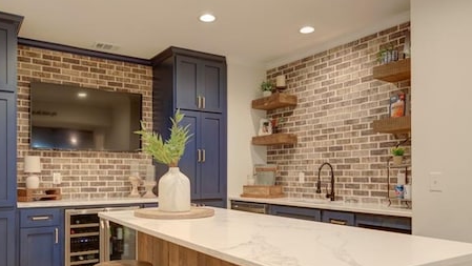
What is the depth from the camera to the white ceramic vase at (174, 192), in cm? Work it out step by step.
Edges: (174, 166), (174, 212)
True span across the line of sight ≈ 30.6 cm
Span in pixels = 212 − 166 = 46 px
Focal length ≈ 380 px
Depth = focal length × true span / span in pixels = 380 × 30.6 / 46 = 252.8 cm
